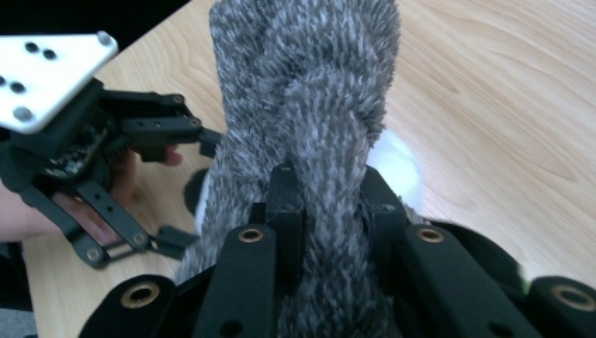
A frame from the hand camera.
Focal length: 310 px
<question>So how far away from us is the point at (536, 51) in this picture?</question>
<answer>Roughly 9.5 inches.</answer>
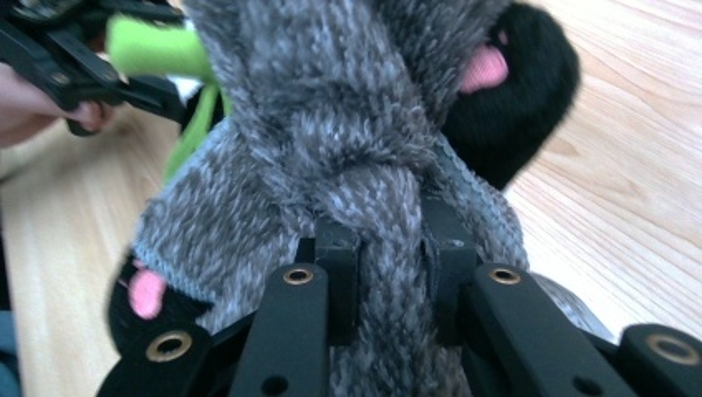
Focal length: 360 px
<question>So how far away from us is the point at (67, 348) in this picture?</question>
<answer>Roughly 9.2 inches.</answer>
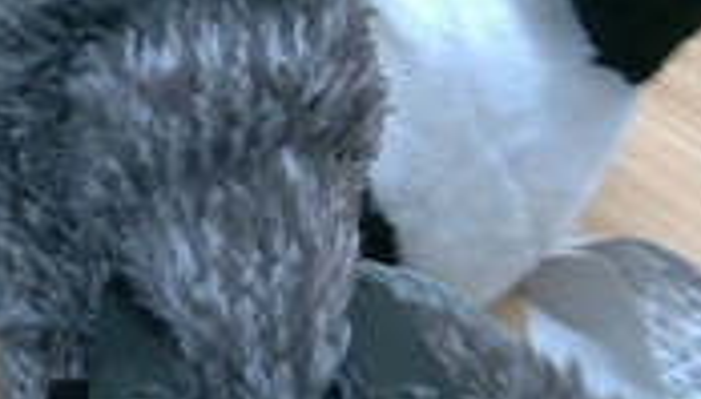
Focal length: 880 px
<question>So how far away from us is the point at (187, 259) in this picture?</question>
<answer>Roughly 3.2 inches.</answer>
